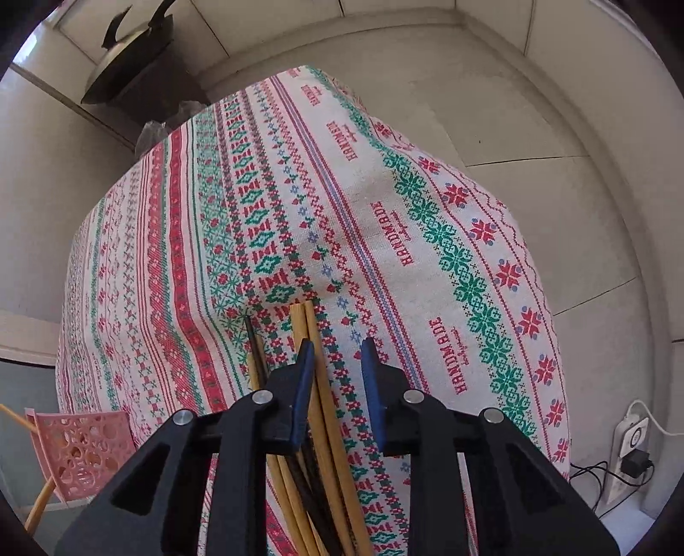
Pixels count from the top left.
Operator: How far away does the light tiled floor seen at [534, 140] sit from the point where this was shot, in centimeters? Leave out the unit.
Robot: 38.0
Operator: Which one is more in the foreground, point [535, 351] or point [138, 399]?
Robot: point [535, 351]
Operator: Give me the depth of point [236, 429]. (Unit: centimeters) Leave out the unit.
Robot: 6.2
